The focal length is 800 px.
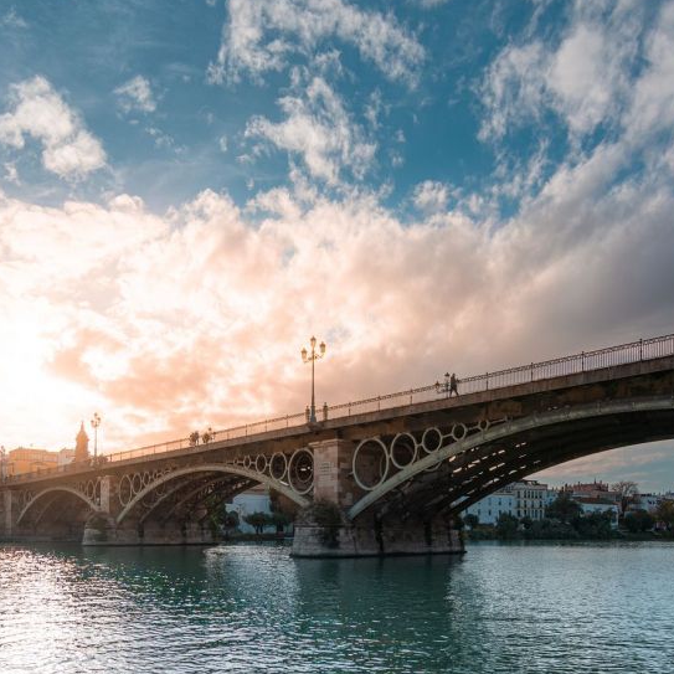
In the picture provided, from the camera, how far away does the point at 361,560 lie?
49753mm

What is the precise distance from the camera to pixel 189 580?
39.9 metres

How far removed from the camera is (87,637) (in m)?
21.2

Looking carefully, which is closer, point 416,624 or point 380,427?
point 416,624

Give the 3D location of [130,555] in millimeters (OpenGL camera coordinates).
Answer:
(-16825, -17867, -64991)

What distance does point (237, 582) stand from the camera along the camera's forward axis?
38235 mm

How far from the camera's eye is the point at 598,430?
4348 cm

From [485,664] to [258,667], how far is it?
4.90 metres

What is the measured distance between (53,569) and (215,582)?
1697 centimetres

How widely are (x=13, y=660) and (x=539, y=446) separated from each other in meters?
35.3

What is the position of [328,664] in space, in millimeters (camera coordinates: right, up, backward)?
(-188, -7107, -17176)

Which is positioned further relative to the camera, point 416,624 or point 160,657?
point 416,624

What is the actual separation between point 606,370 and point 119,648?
81.9 ft

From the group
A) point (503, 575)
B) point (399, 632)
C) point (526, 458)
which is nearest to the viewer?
point (399, 632)

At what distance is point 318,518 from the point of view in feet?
165

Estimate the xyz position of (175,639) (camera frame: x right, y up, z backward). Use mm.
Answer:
(-4175, -7846, -20548)

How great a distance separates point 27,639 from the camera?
21024 mm

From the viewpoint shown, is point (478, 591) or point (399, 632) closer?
point (399, 632)

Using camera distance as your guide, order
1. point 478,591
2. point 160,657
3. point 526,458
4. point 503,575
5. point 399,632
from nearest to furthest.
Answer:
point 160,657 < point 399,632 < point 478,591 < point 503,575 < point 526,458

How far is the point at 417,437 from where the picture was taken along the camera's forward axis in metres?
49.3

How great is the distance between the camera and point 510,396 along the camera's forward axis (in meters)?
40.7

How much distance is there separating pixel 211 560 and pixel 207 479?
17.5 meters

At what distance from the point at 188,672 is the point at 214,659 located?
5.02 ft
